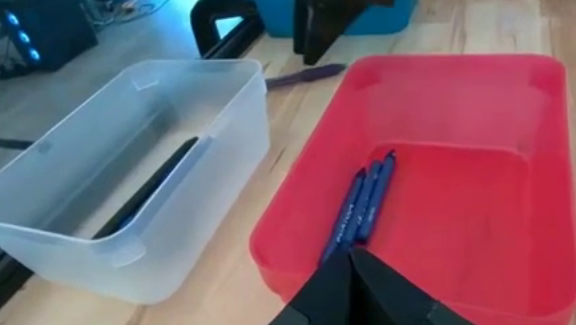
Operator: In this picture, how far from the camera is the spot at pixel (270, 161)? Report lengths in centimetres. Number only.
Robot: 34.2
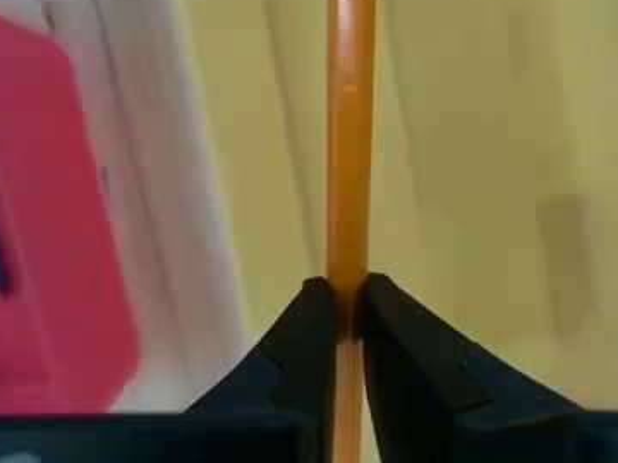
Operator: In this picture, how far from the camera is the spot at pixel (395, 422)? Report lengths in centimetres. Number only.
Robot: 8.0
